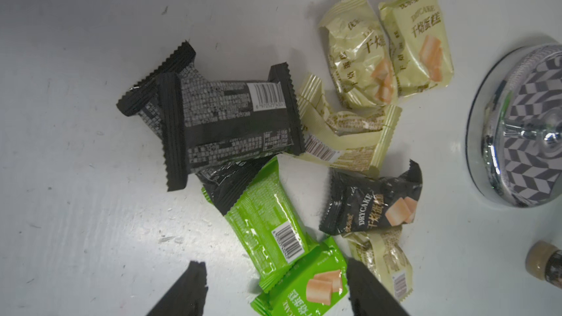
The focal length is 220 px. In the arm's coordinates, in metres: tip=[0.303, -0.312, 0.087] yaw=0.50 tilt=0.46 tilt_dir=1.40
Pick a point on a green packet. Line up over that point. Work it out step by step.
Green packet: at (311, 288)
Going straight down, the gripper lands at: (234, 205)
Gap right in the picture ≈ 0.062 m
Gap up in the picture ≈ -0.076 m
Picture right, in the arm's axes = (cos(yaw), sin(yaw)) = (cos(0.50), sin(0.50)) = (0.878, 0.479)
Picture up, in the arm's axes = (-sin(yaw), cos(yaw)) = (-0.479, 0.878)
Move = gap right · picture right + gap up · picture up = 0.062 · (0.878, 0.479) + (-0.076) · (-0.479, 0.878) = (0.091, -0.037) m
New position = tip + move = (0.303, -0.312) + (0.091, -0.037) = (0.394, -0.349) m
Length of the move = √(0.091² + (-0.037)²) = 0.098 m
Lined up already (within 0.02 m)? 0.098 ≥ 0.02, so no
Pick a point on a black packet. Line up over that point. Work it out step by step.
Black packet: at (368, 203)
Going straight down, the gripper lands at: (234, 205)
Gap right in the picture ≈ 0.105 m
Gap up in the picture ≈ -0.008 m
Picture right, in the arm's axes = (cos(yaw), sin(yaw)) = (cos(0.50), sin(0.50)) = (0.878, 0.479)
Picture up, in the arm's axes = (-sin(yaw), cos(yaw)) = (-0.479, 0.878)
Move = gap right · picture right + gap up · picture up = 0.105 · (0.878, 0.479) + (-0.008) · (-0.479, 0.878) = (0.096, 0.043) m
New position = tip + move = (0.303, -0.312) + (0.096, 0.043) = (0.399, -0.269) m
Length of the move = √(0.096² + 0.043²) = 0.105 m
Lined up already (within 0.02 m)? 0.105 ≥ 0.02, so no
